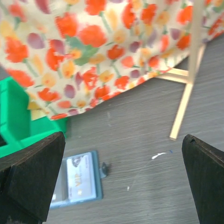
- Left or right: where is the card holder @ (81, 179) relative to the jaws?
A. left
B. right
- A. left
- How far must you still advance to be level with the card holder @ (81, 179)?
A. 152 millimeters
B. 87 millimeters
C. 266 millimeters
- B. 87 millimeters
